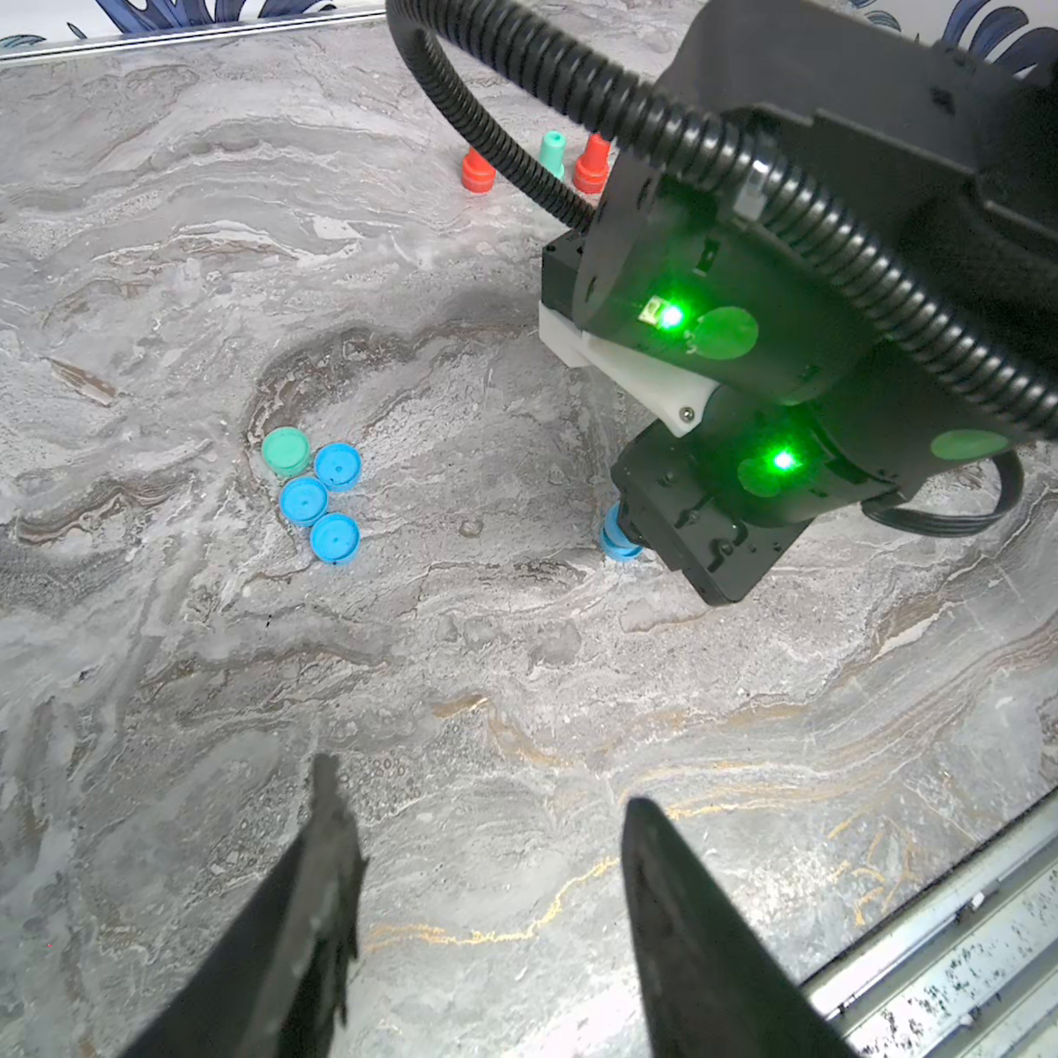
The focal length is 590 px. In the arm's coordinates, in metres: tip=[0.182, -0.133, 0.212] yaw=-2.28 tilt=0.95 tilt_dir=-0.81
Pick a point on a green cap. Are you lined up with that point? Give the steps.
Green cap: at (283, 446)
Going straight down, the gripper lands at: (430, 827)
Offset right in the image ≈ -0.091 m
Offset up in the image ≈ 0.183 m
Image right, in the arm's axes = (cos(yaw), sin(yaw)) = (cos(-2.28), sin(-2.28)) = (-0.651, -0.759)
Image up, in the arm's axes = (-sin(yaw), cos(yaw)) = (0.759, -0.651)
Move = offset right × image right + offset up × image up = -0.091 × (-0.651, -0.759) + 0.183 × (0.759, -0.651) = (0.198, -0.050) m
Target = tip + move = (0.182, -0.133) + (0.198, -0.050) = (0.380, -0.183) m
Length of the move = √(0.198² + (-0.050)²) = 0.204 m
Lined up (within 0.02 m)? 0.204 ≥ 0.02, so no
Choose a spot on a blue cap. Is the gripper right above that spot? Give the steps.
Blue cap: at (336, 534)
Going straight down, the gripper lands at: (430, 827)
Offset right in the image ≈ -0.056 m
Offset up in the image ≈ 0.133 m
Image right, in the arm's axes = (cos(yaw), sin(yaw)) = (cos(-2.28), sin(-2.28)) = (-0.651, -0.759)
Image up, in the arm's axes = (-sin(yaw), cos(yaw)) = (0.759, -0.651)
Move = offset right × image right + offset up × image up = -0.056 × (-0.651, -0.759) + 0.133 × (0.759, -0.651) = (0.137, -0.044) m
Target = tip + move = (0.182, -0.133) + (0.137, -0.044) = (0.319, -0.177) m
Length of the move = √(0.137² + (-0.044)²) = 0.144 m
Lined up (within 0.02 m)? 0.144 ≥ 0.02, so no
